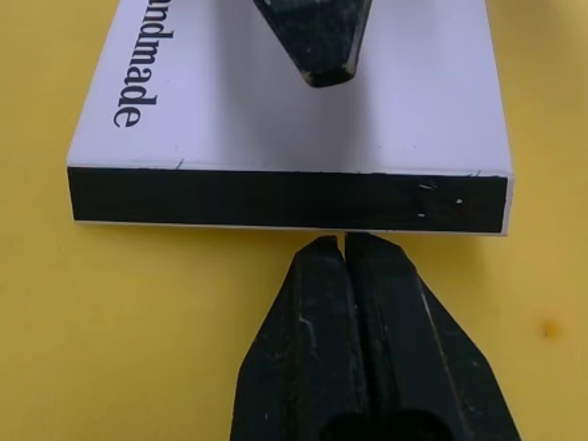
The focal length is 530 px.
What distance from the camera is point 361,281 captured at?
0.262 ft

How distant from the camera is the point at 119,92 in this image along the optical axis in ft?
0.348

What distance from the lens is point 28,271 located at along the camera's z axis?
105 millimetres

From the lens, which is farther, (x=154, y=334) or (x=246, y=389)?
(x=154, y=334)

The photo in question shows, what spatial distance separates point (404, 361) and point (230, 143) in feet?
0.175

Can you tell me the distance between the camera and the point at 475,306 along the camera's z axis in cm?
10.7

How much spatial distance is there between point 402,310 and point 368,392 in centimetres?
1.2

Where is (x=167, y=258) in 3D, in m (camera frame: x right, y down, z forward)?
(-0.026, 0.008, 0.109)

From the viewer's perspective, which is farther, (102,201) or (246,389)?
(102,201)

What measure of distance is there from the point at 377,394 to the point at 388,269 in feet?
0.073

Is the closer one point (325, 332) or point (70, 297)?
point (325, 332)

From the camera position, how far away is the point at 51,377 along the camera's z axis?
9.7 cm

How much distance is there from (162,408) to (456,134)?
0.074 m

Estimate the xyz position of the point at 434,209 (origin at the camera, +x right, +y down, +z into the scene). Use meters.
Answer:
(0.026, -0.002, 0.097)

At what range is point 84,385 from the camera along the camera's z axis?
9.7cm

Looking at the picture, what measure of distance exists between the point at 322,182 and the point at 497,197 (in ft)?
0.107

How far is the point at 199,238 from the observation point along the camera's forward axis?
0.111m

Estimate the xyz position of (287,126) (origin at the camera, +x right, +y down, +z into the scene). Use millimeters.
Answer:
(-1, -18, 100)

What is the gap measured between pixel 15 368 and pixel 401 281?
0.237ft

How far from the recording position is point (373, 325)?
69 millimetres

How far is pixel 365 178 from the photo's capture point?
0.096 metres
